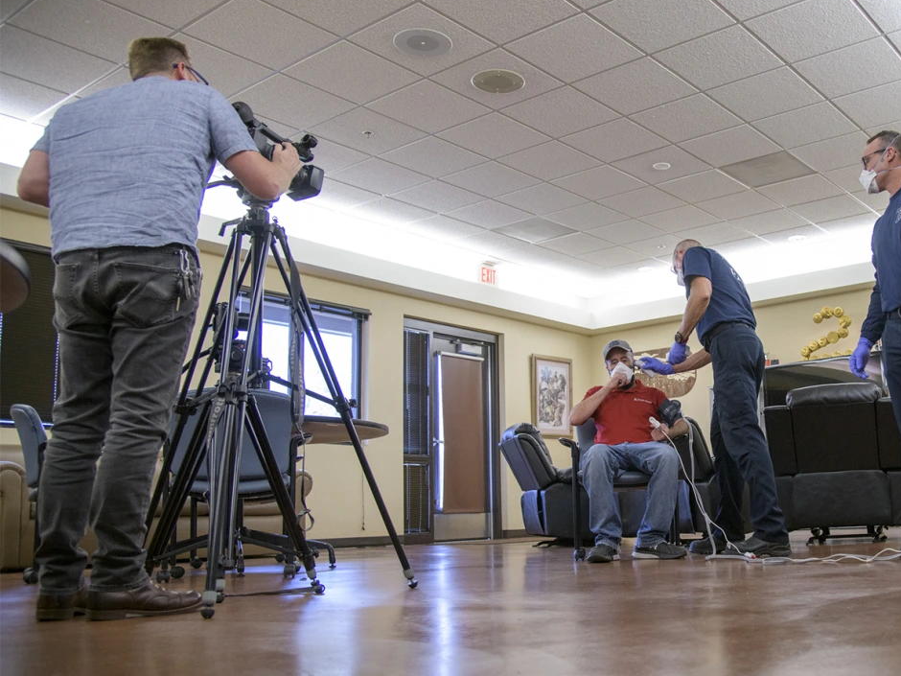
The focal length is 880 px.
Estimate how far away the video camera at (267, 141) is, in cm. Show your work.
Edge pixels: (244, 102), (307, 199)
Real span ≈ 32.2 cm
Apparent span = √((307 - 244)² + (199 - 102)²) = 116 px
Depth = focal length × real span / apparent span = 880 × 32.2 / 116 = 244.3 cm
